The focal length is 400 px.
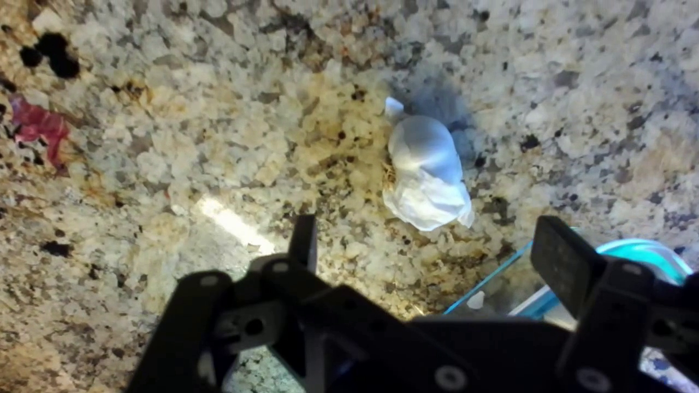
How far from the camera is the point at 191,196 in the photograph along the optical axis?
0.235 metres

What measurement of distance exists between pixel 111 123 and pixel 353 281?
167 millimetres

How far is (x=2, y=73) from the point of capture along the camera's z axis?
0.206m

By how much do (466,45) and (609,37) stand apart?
0.071 metres

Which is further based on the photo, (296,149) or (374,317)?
(296,149)

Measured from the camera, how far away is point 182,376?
0.077m

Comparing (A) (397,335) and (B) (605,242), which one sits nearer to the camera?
(A) (397,335)

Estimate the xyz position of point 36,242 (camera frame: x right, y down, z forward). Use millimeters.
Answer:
(-194, 28, 247)

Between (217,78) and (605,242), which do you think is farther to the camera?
(605,242)

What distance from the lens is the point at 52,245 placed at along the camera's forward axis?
0.248m

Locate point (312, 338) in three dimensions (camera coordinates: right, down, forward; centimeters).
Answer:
(-1.0, 3.4, 9.6)

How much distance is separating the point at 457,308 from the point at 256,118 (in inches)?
6.91

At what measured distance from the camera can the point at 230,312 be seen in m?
0.108

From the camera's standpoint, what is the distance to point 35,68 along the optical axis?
20.5 cm

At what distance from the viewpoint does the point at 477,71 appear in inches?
8.15

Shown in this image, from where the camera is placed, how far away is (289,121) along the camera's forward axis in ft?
0.713

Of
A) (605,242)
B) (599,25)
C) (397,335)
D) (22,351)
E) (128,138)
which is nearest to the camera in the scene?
(397,335)

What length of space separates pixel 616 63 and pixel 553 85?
0.032 meters

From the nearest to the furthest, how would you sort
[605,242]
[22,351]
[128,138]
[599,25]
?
[599,25], [128,138], [605,242], [22,351]

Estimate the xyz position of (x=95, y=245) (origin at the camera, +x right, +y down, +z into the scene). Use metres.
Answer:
(-0.159, 0.030, 0.248)

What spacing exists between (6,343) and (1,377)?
36mm

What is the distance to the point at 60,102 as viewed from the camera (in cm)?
21.2

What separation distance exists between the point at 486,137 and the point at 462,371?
17.3cm
